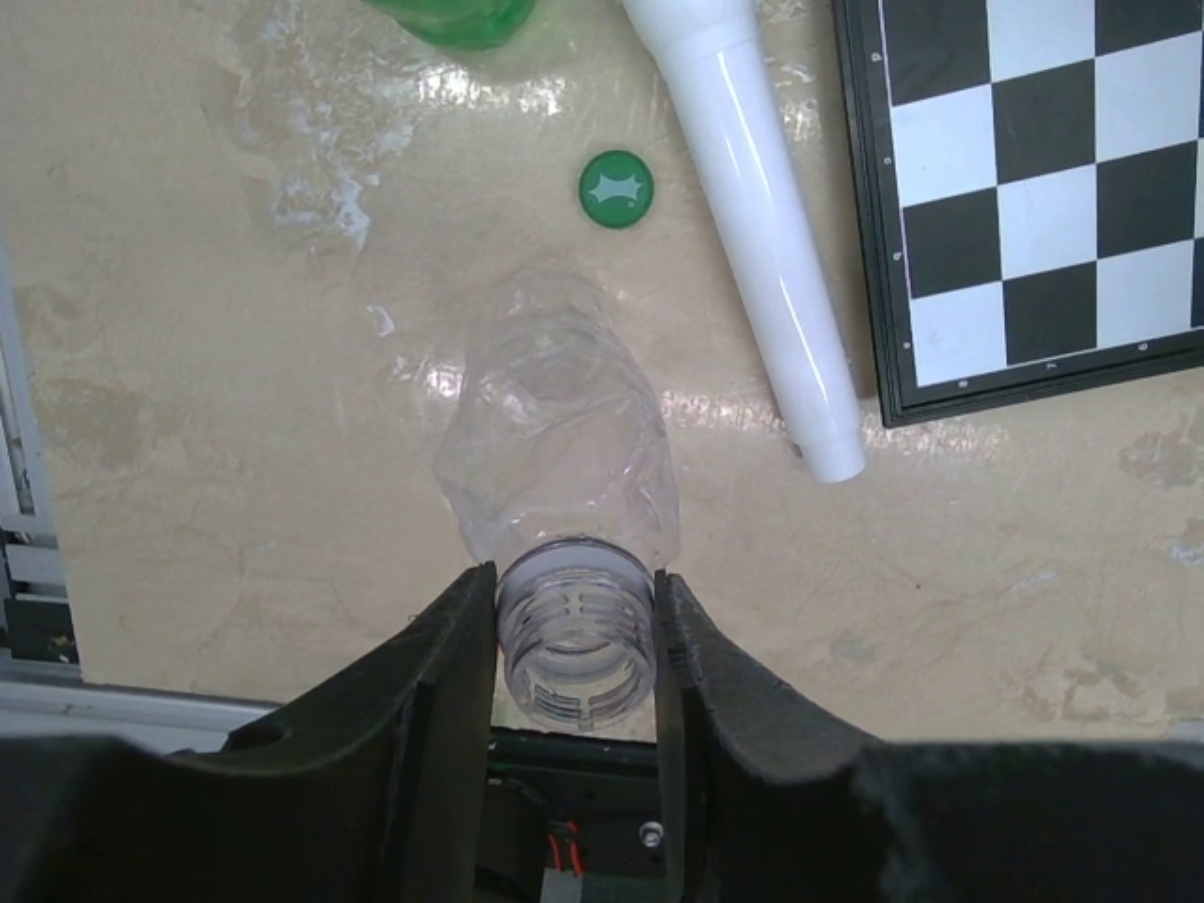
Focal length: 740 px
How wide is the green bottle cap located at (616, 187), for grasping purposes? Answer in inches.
1.2
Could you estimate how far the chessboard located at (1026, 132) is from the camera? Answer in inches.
10.4
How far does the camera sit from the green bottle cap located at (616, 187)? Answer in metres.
0.285
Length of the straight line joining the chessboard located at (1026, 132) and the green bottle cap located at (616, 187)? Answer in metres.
0.152
